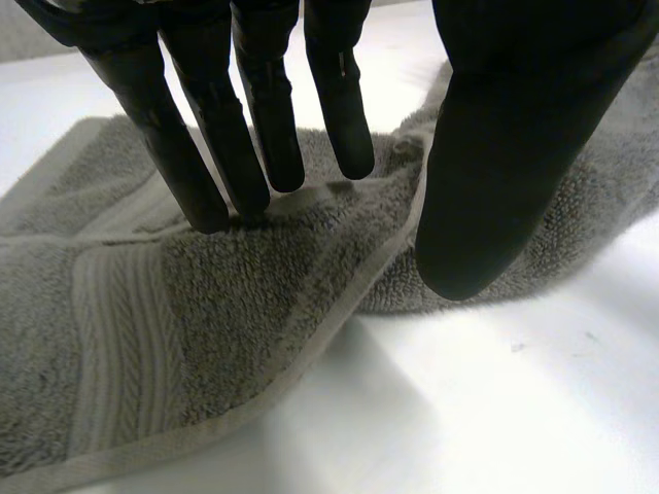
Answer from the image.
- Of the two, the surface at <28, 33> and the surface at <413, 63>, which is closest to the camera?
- The surface at <413, 63>
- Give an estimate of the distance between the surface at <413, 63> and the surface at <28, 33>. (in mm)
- Approximately 579 mm
